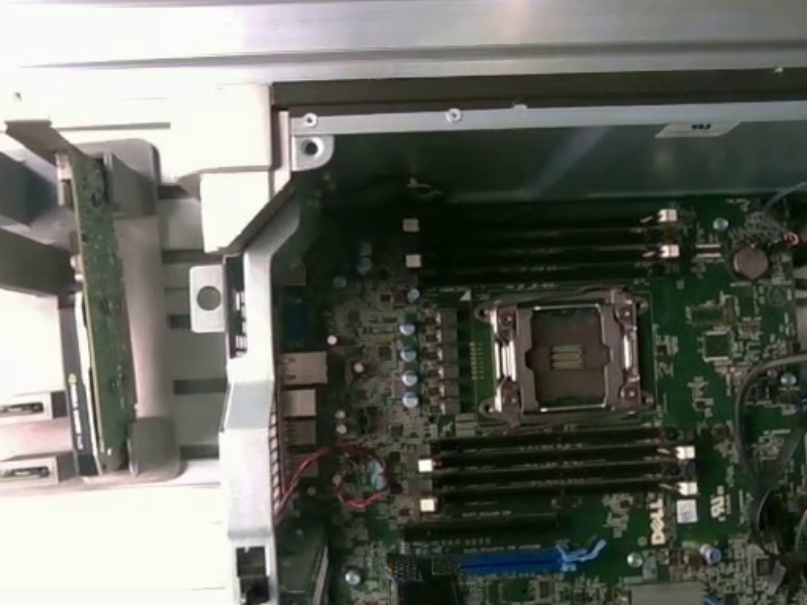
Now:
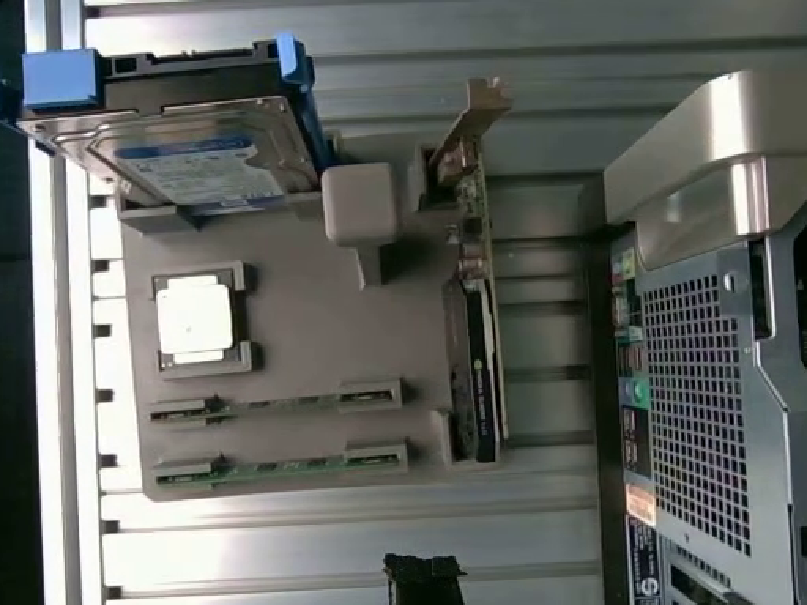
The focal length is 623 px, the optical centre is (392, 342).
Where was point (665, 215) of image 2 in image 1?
hidden
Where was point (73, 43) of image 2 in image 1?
out of view
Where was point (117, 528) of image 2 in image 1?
out of view
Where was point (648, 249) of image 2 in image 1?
hidden
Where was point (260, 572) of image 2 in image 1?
out of view
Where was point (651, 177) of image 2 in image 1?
hidden
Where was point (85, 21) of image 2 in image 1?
out of view
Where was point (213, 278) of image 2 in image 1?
out of view
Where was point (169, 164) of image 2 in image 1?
out of view
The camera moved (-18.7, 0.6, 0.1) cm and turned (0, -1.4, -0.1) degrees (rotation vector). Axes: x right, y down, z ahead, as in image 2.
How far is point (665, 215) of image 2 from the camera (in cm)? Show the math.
Match in image 1: hidden, so can't triangulate
Estimated depth ≈ 29.3 cm
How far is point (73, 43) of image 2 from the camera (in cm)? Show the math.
Match in image 1: out of view, so can't triangulate
Estimated depth ≈ 38.2 cm
